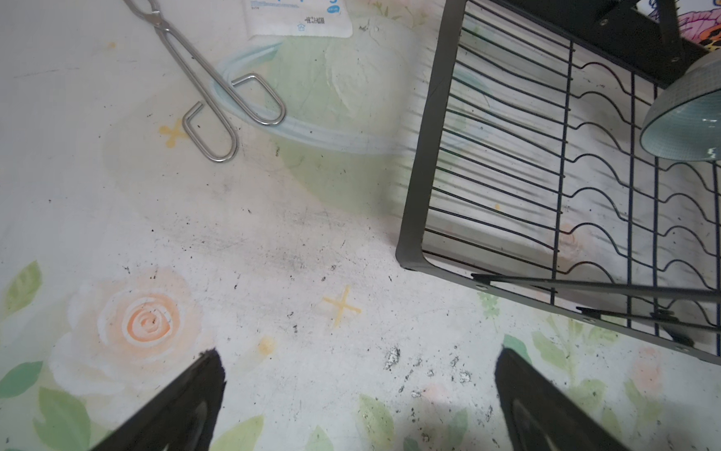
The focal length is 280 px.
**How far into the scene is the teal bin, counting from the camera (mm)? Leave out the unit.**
not in this picture

